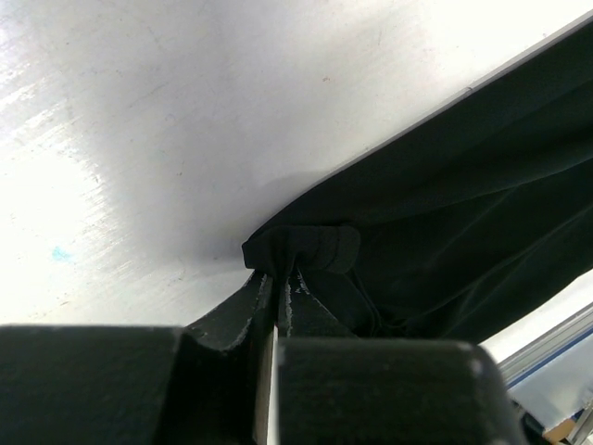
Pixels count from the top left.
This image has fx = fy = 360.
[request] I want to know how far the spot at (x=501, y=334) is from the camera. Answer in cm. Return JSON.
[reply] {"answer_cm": 31.5}
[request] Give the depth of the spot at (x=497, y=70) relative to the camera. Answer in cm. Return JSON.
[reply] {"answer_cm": 14.2}
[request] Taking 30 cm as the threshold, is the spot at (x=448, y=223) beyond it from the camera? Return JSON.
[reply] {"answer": false}
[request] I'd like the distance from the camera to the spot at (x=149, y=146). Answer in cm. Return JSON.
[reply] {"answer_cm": 10.8}
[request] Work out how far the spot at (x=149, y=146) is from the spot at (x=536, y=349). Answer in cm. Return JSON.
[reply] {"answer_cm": 43.3}
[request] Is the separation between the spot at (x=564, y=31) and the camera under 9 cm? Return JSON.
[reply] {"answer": false}
